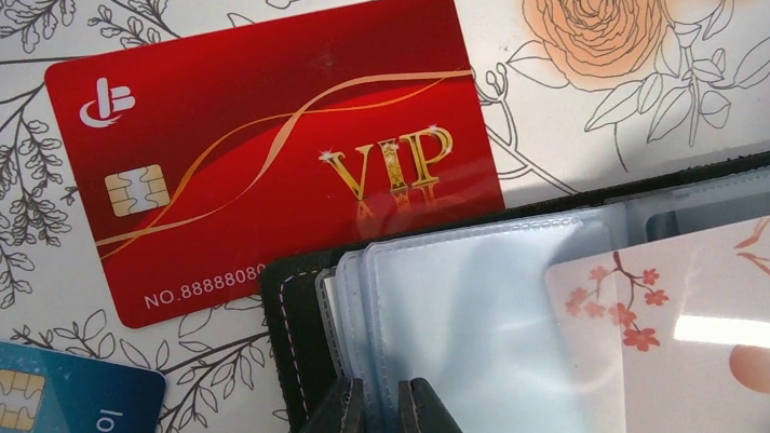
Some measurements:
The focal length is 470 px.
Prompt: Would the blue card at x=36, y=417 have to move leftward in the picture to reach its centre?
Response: No.

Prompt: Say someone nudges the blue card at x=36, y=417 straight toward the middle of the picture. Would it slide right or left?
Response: Right.

